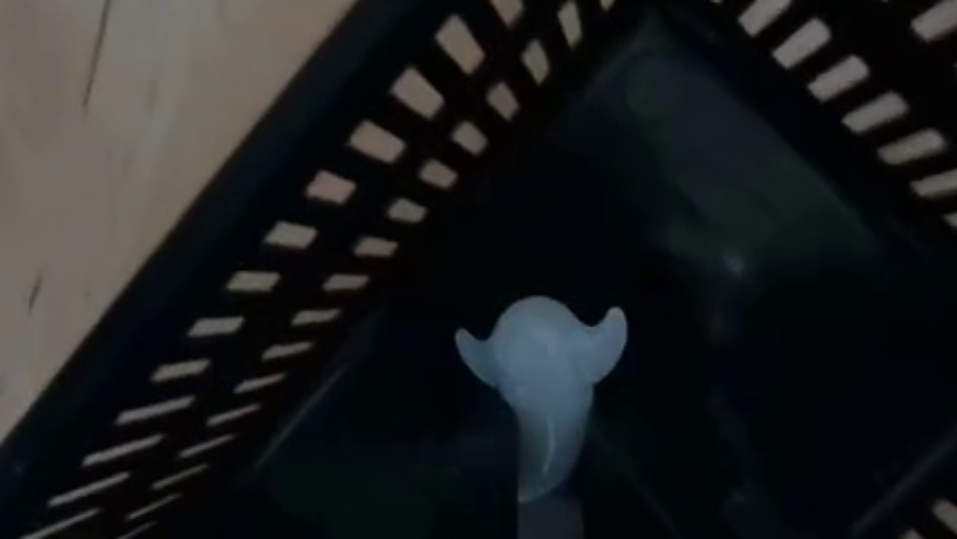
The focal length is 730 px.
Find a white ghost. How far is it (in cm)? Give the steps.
Location: (546, 356)
Edges: (526, 297), (584, 438)
Size in the image = sqrt((584 - 526)^2 + (438 - 297)^2) = 152 px
Actual size ≈ 2.2 cm
Distance from the camera = focal length * actual size / size in the image = 730 * 2.2 / 152 = 10.6 cm
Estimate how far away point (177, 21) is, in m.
0.12
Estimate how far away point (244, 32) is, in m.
0.12
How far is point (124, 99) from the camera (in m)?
0.12
